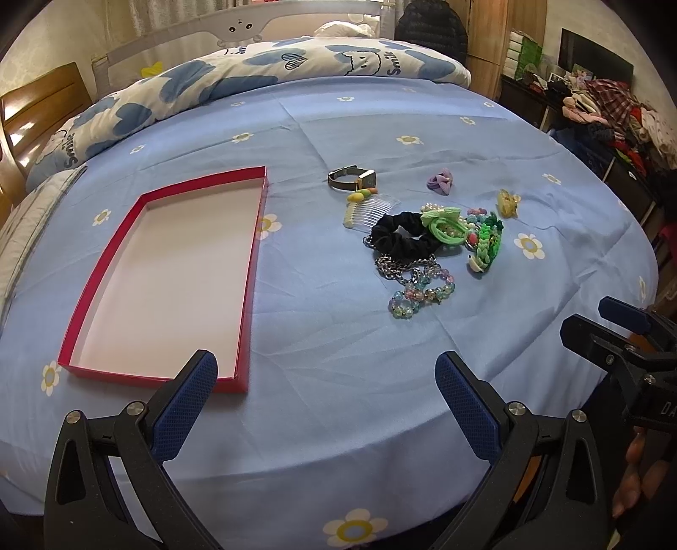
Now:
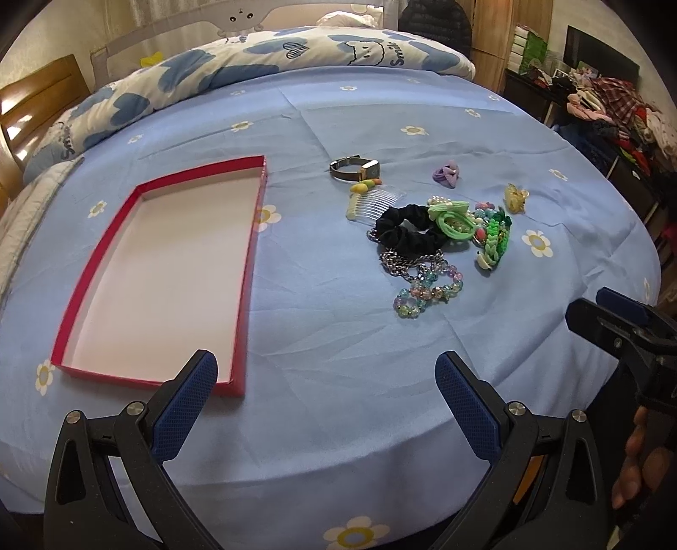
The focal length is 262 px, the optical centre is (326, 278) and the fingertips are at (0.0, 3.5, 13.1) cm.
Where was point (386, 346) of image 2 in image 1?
[382, 345]
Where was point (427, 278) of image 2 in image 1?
[420, 281]
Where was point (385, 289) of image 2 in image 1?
[380, 292]
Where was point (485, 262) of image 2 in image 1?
[476, 265]
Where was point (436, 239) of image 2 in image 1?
[429, 244]
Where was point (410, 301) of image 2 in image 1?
[404, 302]
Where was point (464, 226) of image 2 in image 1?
[456, 231]
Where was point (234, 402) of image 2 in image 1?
[237, 398]
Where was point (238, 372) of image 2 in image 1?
[242, 370]
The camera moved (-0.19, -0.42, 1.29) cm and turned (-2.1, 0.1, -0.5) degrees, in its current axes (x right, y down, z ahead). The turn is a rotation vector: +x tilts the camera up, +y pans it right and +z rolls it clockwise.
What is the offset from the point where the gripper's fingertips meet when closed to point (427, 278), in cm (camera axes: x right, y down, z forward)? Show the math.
In image 1: (420, 281)
Lens distortion: small
Without the rotation = (420, 281) rotated by (2.1, -0.1, 0.5) degrees = (420, 272)
Disparity in x = 420 - 427 = -7 px, too small to triangulate
Depth ≈ 21.4 cm
Right of the camera ≈ 8.7 cm
Down from the camera ≈ 0.0 cm
Offset = (right, down, depth) - fingertips = (8.7, 0.0, 21.4) - (0.0, 3.5, 13.1) = (8.7, -3.5, 8.3) cm
Between the fingers? no
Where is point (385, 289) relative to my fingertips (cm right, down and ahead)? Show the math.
In image 1: (380, 292)
Lens distortion: small
Without the rotation = (380, 292) rotated by (2.1, -0.1, 0.5) degrees = (379, 283)
Disparity in x = 379 - 385 = -6 px, too small to triangulate
Depth ≈ 21.1 cm
Right of the camera = (x - centre x) × depth / focal length = (385 - 326) × 21.1 / 262 = 4.8 cm
Down from the camera = (y - centre y) × depth / focal length = (289 - 278) × 21.1 / 262 = 0.9 cm
Offset = (right, down, depth) - fingertips = (4.8, 0.9, 21.1) - (0.0, 3.5, 13.1) = (4.8, -2.6, 8.0) cm
Between the fingers? no
